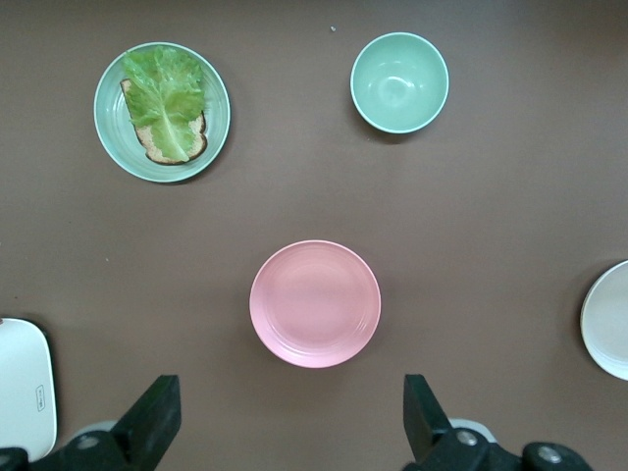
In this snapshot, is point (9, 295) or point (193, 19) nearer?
point (193, 19)

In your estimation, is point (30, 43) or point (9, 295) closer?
point (30, 43)

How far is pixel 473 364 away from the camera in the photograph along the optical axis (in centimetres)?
60.6

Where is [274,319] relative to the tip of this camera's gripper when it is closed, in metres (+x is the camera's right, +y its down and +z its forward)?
(-0.057, 0.063, 0.434)

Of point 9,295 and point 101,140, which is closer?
point 101,140

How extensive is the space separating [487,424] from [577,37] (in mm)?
612

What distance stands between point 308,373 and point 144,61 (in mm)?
530

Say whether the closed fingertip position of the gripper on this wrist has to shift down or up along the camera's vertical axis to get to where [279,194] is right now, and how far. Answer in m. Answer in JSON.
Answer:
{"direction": "up", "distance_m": 0.131}

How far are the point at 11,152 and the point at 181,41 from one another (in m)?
0.313

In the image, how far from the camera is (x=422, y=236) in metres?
0.588

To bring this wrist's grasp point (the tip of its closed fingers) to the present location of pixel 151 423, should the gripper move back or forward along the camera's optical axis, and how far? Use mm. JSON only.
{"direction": "back", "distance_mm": 40}

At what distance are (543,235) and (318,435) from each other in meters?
0.479

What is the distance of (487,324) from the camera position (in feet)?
1.969

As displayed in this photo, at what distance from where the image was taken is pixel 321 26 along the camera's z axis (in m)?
0.560

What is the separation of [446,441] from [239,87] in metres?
0.565

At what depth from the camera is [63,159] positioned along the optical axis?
58.2 centimetres

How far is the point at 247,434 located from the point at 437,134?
56.4cm

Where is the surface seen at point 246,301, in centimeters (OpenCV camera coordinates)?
(-11.1, 9.8, 60.1)

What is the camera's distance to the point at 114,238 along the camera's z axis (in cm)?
59.3

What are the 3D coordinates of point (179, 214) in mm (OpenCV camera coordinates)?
(-214, -39, 588)

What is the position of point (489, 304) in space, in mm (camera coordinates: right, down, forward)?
(271, 102, 597)

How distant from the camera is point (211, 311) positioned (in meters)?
0.603

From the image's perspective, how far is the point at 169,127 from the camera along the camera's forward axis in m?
0.543

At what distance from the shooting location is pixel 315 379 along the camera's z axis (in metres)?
0.613

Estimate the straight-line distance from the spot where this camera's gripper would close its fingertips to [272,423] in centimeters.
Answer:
51.8
